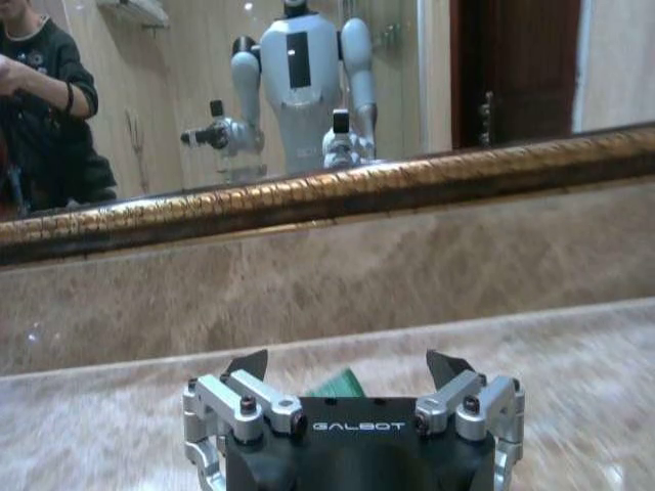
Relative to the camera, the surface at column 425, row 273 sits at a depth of 45 cm.
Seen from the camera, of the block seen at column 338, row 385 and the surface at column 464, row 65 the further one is the surface at column 464, row 65.
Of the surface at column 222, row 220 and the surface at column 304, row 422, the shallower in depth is the surface at column 304, row 422.
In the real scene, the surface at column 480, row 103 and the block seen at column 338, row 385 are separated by 141 cm, point to point.
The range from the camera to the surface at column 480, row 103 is 146 cm.
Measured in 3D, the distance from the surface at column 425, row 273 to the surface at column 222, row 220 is 28 cm.
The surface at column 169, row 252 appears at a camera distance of 46 cm.
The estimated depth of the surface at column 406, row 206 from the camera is 43 cm.
